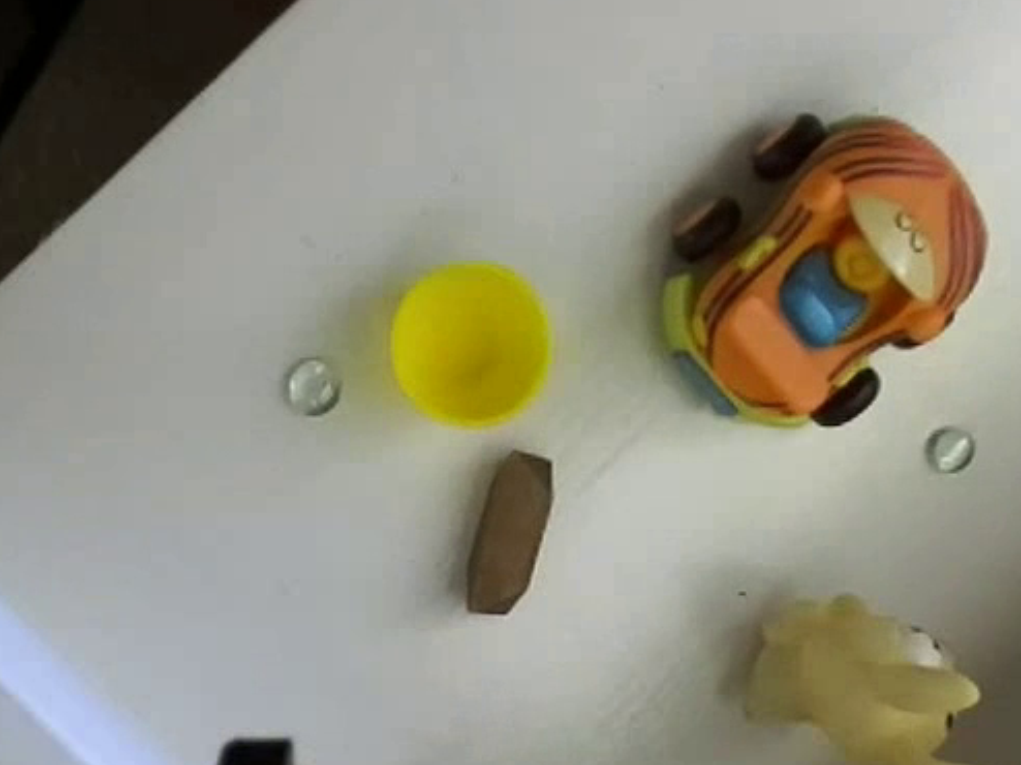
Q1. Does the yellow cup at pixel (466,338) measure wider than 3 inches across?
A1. No

